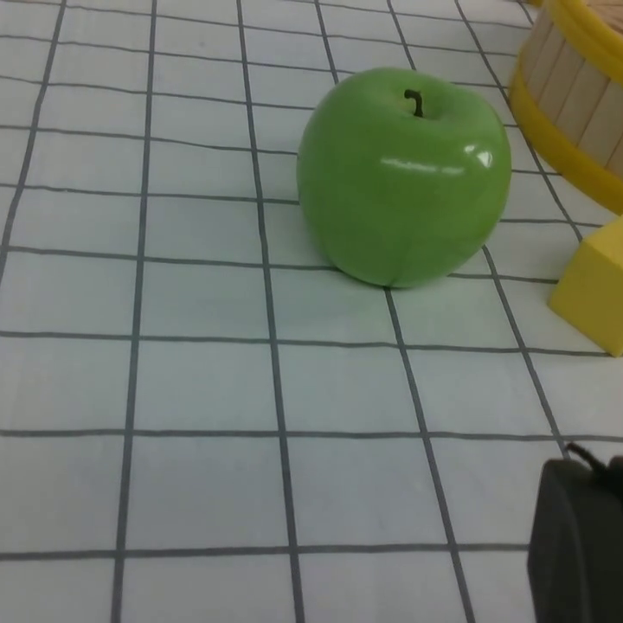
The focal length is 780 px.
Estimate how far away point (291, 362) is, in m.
0.270
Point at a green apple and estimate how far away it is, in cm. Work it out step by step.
Pixel: (406, 157)
Edge pixels: (369, 282), (432, 77)
Size in the image = √((432 − 369)² + (282 − 77)²) = 214 px
True size ≈ 7.7 cm
Depth = focal length × true size ÷ size in the image = 780 × 7.7 ÷ 214 = 28.1 cm
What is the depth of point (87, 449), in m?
0.233
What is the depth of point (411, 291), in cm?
30.6
